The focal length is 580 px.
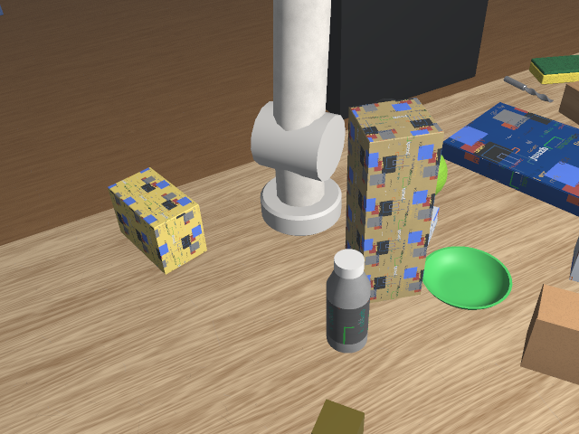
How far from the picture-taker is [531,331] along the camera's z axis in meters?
0.589

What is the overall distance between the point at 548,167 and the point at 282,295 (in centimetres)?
43.2

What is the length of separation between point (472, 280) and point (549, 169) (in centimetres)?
24.2

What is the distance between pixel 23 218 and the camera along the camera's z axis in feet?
6.199

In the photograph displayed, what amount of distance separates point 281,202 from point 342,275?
24.1 cm

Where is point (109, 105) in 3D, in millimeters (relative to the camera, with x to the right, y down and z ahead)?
(-776, -483, 2476)

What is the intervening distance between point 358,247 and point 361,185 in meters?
0.086

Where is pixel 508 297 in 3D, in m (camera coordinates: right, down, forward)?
(0.258, 0.095, 0.692)

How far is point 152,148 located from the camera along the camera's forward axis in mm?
2188

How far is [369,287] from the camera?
0.596 m

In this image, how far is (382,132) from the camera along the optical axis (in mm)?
561

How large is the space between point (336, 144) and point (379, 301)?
208 mm

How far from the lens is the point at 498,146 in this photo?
0.887 metres

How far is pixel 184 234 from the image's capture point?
28.84 inches

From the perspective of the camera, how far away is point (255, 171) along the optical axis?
91.6cm

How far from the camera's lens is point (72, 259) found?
775 millimetres

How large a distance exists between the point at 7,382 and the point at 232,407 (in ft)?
0.830

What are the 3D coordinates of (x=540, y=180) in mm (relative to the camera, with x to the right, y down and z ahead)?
(348, -51, 818)
